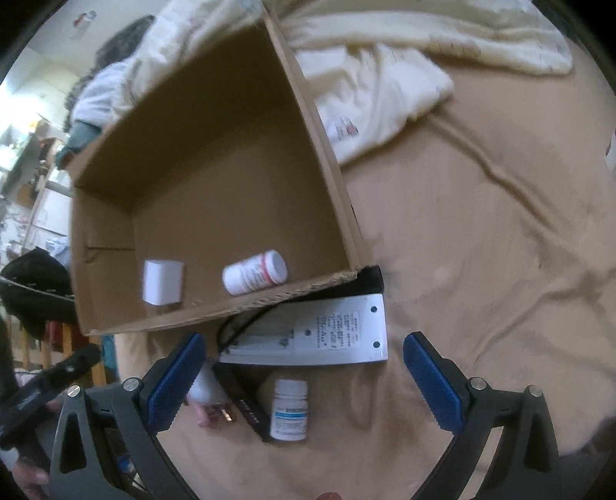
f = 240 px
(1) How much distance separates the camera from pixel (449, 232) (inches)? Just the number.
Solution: 5.9
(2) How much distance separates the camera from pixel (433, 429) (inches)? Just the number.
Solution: 4.6
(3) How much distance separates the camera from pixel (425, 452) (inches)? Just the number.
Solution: 4.4
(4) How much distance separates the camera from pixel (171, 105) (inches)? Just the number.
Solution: 5.8
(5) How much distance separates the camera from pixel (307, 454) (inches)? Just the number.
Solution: 5.7
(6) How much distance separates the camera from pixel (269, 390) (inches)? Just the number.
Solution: 6.8
